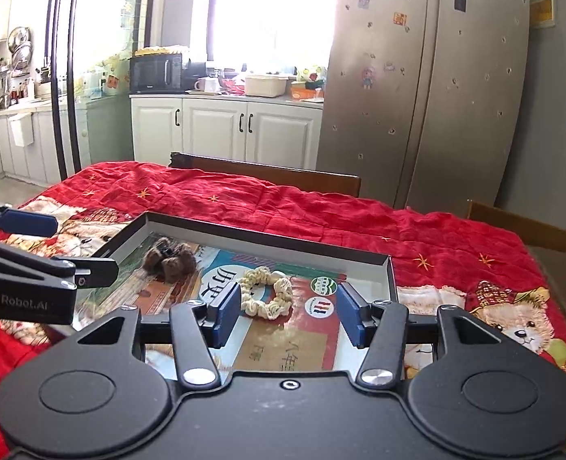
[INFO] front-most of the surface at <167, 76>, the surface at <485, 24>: the surface at <485, 24>
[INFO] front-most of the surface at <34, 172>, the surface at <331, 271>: the surface at <331, 271>
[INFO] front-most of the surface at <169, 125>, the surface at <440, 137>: the surface at <440, 137>
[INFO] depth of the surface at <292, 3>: 1.67 metres
